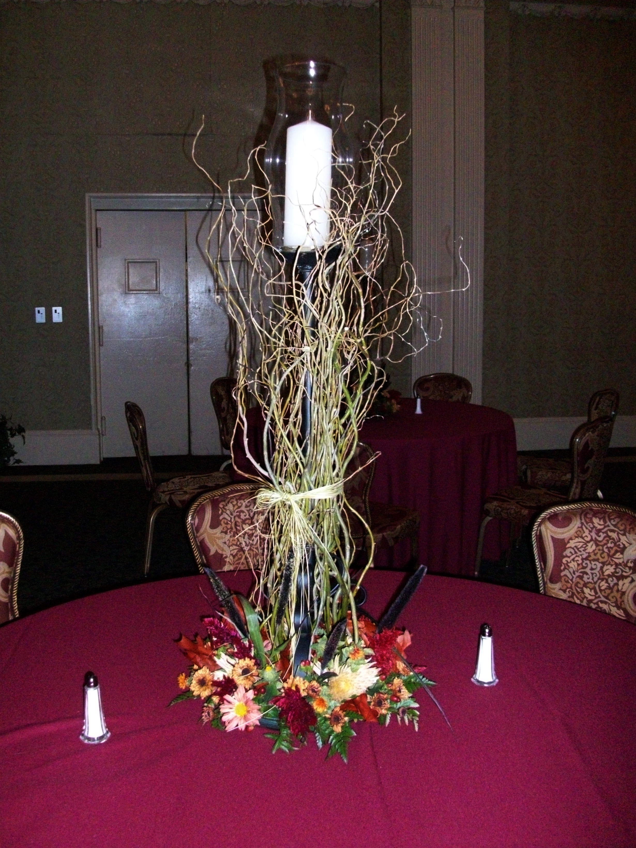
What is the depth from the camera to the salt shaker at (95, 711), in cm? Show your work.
Edges: (93, 672), (88, 743)
Actual size across the view ~ 11.2 cm
Size in pixels = sqrt((93 - 88)**2 + (743 - 672)**2) = 71 px
Focal length ~ 830 px
Distance from the camera = focal length * actual size / size in pixels = 830 * 11.2 / 71 = 130.9 cm
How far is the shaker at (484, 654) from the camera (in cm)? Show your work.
Edges: (485, 622), (484, 686)
Actual size across the view ~ 11.5 cm
Size in pixels = sqrt((485 - 484)**2 + (686 - 622)**2) = 64 px
Distance from the camera = focal length * actual size / size in pixels = 830 * 11.5 / 64 = 149.1 cm
